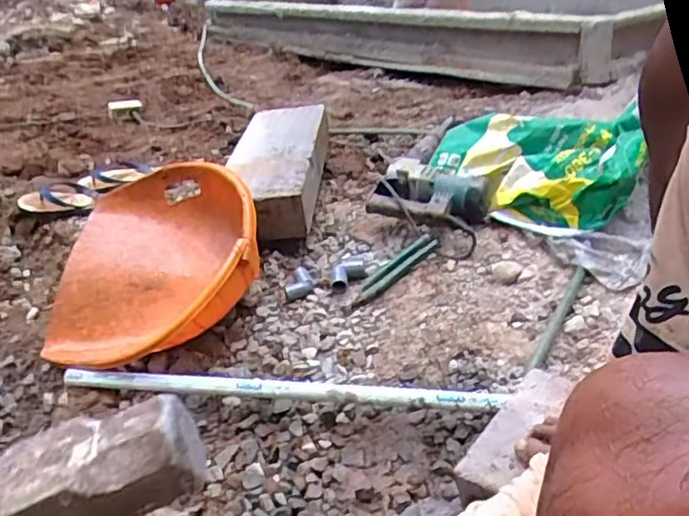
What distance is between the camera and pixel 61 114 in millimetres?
2279

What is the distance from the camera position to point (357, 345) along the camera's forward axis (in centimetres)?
106.9

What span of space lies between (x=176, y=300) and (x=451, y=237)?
1.852 ft

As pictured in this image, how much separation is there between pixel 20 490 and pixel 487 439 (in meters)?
0.612

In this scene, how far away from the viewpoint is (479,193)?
4.298ft

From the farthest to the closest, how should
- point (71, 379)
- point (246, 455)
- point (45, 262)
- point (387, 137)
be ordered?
point (387, 137)
point (45, 262)
point (71, 379)
point (246, 455)

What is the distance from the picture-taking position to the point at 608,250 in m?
1.133

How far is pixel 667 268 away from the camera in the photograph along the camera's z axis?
0.372m

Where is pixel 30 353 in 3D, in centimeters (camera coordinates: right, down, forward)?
(-56.8, 17.3, 110.4)

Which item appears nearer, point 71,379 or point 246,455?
point 246,455

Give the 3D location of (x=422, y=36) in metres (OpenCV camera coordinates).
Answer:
(0.328, -0.925, 2.553)

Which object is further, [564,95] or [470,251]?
[564,95]

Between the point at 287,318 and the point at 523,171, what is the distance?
0.603 m

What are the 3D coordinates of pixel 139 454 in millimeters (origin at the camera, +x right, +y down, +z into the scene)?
(-73, 70, 217)

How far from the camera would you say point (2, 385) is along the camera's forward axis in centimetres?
107.7

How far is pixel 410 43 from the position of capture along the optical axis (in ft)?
8.735

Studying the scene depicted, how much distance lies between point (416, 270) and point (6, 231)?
102.3cm

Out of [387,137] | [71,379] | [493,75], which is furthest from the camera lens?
[493,75]

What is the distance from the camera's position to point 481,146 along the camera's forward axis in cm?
139.5

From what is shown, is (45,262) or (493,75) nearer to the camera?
(45,262)

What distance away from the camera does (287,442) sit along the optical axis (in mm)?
930

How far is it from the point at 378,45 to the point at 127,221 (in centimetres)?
189.9

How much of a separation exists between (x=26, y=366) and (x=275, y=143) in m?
0.753
